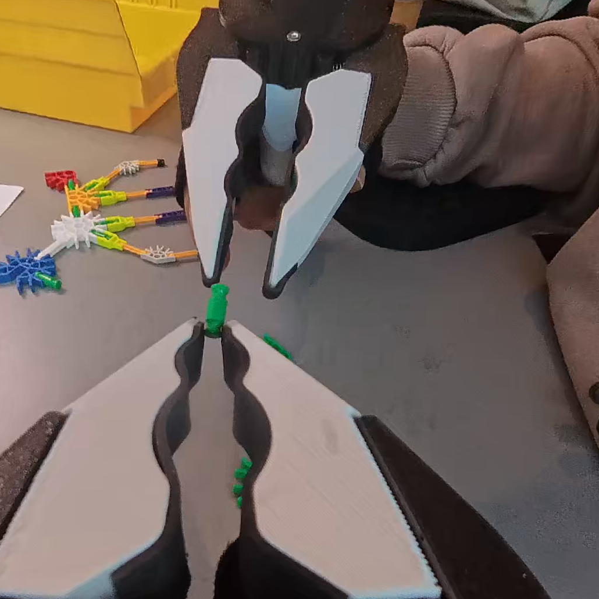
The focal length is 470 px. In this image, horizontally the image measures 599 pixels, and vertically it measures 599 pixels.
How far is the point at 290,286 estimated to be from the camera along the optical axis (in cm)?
30.8

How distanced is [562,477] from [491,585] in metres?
0.195

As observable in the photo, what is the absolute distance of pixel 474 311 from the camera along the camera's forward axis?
0.315m

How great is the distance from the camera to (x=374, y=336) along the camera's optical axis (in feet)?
0.933

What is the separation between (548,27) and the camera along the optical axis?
0.386m

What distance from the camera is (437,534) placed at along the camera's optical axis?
7.2 centimetres

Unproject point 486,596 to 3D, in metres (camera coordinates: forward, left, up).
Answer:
(0.064, -0.025, -0.041)

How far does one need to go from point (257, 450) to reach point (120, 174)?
34.4cm

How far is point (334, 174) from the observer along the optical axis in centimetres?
18.6

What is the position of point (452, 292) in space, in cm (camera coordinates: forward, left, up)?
(32.6, -9.3, 0.0)

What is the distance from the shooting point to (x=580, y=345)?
28.4 cm

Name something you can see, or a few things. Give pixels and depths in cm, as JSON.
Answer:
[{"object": "short green rod", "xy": [217, 304], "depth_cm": 15.2}, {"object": "beige sleeve", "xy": [507, 107], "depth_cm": 34.3}, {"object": "grey table", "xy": [446, 361], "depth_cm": 27.8}]

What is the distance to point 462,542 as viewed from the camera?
7.2 cm

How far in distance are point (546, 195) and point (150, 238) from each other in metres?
0.294
